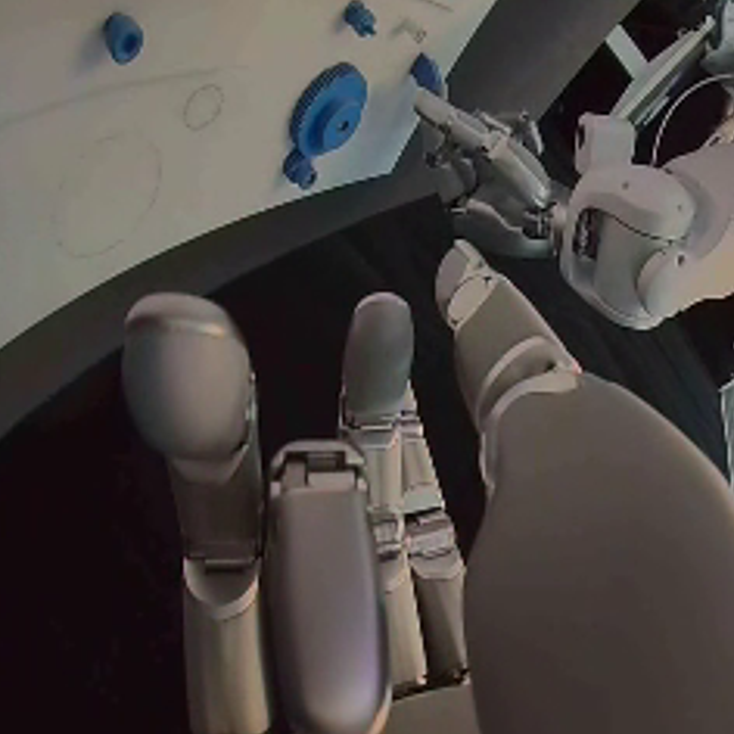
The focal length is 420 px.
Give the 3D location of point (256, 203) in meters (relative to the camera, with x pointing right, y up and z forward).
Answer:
(-0.086, 0.098, 0.317)

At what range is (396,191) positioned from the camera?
0.511 m

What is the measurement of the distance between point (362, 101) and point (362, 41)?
3.7 cm

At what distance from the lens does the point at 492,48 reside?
382 millimetres

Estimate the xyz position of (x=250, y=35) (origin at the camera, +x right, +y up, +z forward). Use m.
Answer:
(-0.067, 0.134, 0.197)

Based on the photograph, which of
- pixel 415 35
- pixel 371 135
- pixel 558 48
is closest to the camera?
pixel 415 35

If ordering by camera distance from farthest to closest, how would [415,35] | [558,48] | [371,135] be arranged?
[558,48], [371,135], [415,35]

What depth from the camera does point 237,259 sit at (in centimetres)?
36.2

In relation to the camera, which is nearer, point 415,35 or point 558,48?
point 415,35

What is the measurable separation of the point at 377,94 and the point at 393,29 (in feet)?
0.181

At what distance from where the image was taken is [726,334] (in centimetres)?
209.7

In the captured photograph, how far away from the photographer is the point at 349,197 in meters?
0.436

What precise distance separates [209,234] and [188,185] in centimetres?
5.9

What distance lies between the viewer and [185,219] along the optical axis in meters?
0.268

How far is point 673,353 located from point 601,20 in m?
2.113

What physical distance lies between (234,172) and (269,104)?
0.044m

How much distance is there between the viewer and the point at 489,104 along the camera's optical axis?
0.494 metres

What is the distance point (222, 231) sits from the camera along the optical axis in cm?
31.6

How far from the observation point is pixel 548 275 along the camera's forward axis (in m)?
1.533

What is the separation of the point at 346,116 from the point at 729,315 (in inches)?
116.22

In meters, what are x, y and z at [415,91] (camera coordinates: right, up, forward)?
(0.033, 0.200, 0.357)

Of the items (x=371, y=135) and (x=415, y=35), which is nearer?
(x=415, y=35)
